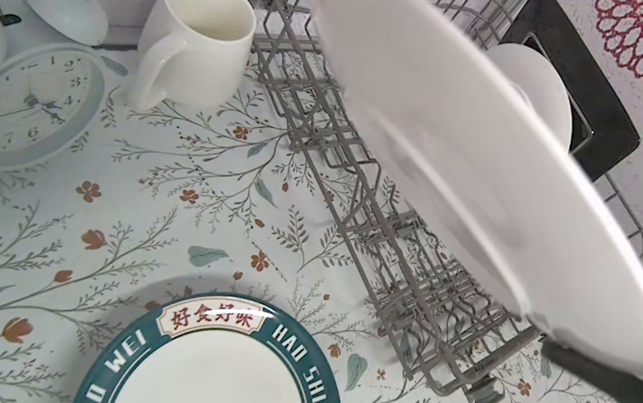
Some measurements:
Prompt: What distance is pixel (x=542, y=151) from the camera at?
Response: 3.7in

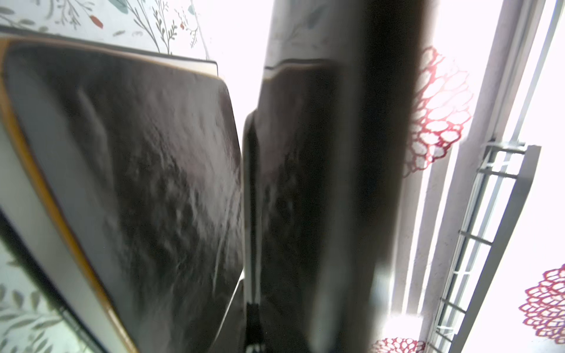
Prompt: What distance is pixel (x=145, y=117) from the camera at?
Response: 4.6in

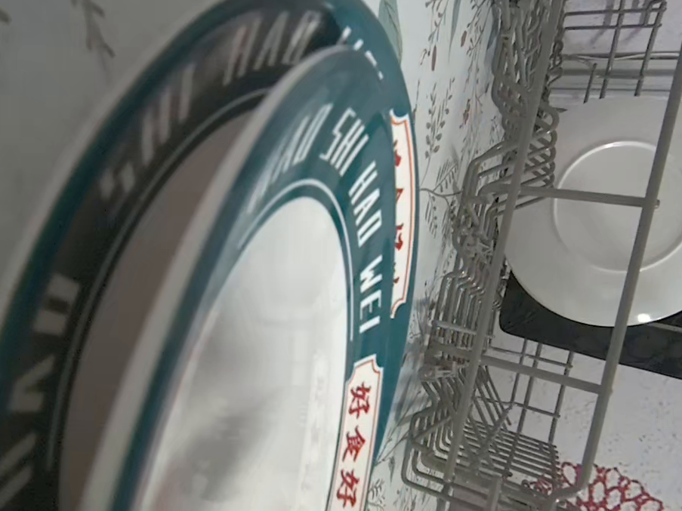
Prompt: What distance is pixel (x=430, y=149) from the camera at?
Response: 9.2in

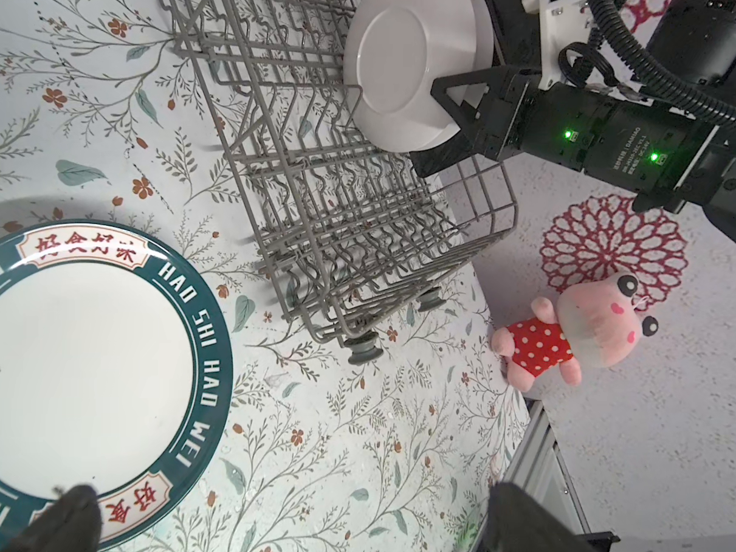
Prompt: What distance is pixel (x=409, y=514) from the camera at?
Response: 17.1in

